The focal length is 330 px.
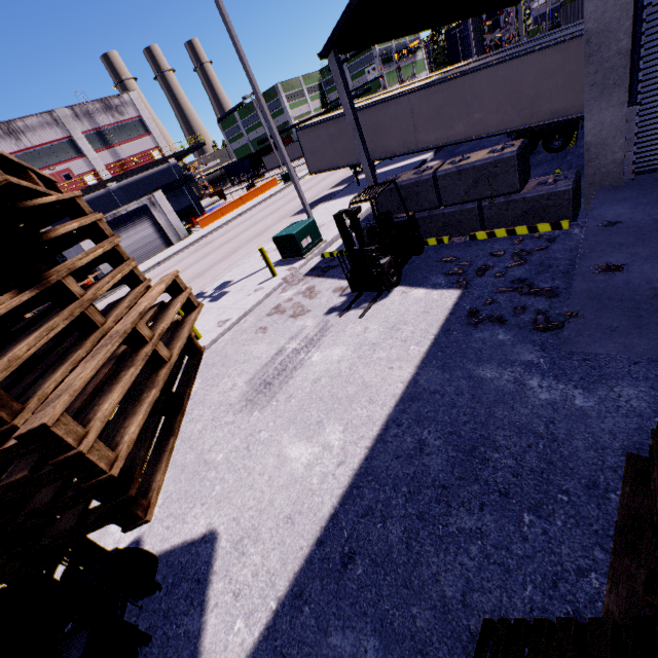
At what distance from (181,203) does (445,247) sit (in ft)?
136

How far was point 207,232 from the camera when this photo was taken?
102 feet

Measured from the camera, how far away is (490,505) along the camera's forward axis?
11.8 ft

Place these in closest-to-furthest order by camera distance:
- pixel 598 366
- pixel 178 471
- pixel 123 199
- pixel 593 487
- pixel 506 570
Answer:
pixel 506 570 < pixel 593 487 < pixel 598 366 < pixel 178 471 < pixel 123 199

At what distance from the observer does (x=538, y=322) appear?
18.1 feet

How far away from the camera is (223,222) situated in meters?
32.5

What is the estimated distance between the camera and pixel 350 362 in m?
6.63

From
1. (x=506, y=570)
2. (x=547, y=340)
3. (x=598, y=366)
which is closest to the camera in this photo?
(x=506, y=570)

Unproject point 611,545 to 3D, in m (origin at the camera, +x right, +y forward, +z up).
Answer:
(2.54, 2.96, -1.95)

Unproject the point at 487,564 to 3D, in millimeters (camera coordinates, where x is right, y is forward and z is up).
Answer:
(1541, 3191, -2289)

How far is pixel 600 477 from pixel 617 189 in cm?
698

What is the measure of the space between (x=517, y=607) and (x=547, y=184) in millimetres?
8258

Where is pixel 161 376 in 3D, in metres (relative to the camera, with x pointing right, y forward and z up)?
(-1.12, 2.21, -0.32)

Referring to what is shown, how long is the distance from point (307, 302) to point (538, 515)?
7.47m

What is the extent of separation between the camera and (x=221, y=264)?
18969 mm

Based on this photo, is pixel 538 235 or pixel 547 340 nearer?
pixel 547 340

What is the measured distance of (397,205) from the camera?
982cm

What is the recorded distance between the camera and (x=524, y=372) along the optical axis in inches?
189

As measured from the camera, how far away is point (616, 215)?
6.47 m

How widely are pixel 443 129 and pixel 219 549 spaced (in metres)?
18.6

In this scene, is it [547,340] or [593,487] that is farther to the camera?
[547,340]

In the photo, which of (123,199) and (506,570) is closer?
(506,570)

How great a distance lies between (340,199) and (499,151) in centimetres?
1244
